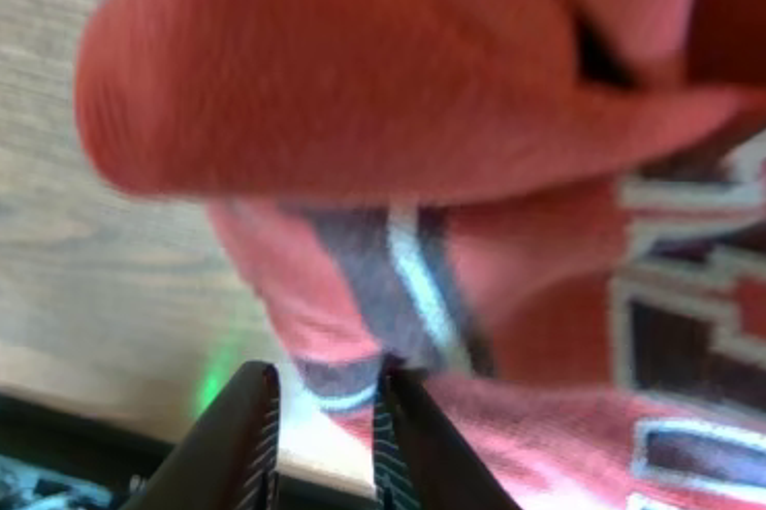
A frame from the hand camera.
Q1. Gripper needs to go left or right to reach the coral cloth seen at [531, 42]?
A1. right

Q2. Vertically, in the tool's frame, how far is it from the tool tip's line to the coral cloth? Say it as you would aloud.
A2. two inches up

